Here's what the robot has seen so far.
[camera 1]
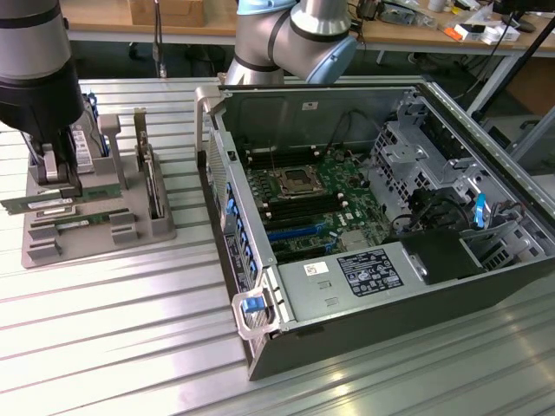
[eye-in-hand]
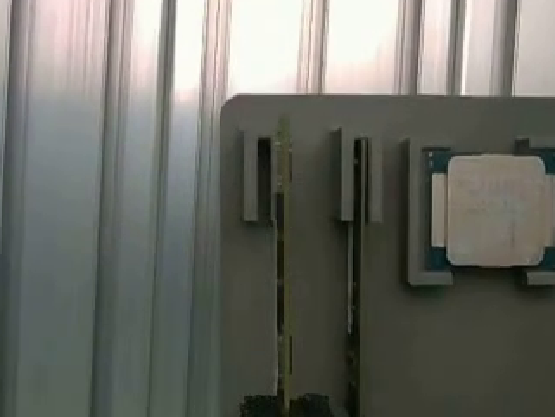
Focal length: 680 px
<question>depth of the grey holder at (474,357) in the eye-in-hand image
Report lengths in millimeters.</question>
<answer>279</answer>
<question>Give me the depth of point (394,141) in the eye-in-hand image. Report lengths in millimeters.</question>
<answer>274</answer>
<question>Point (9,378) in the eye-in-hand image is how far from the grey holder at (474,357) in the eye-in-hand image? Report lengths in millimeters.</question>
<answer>190</answer>
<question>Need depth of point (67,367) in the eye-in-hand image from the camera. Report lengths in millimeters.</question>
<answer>276</answer>
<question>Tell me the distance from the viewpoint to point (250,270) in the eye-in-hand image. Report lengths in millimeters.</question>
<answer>271</answer>
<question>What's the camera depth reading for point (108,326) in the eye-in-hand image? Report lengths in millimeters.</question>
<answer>277</answer>
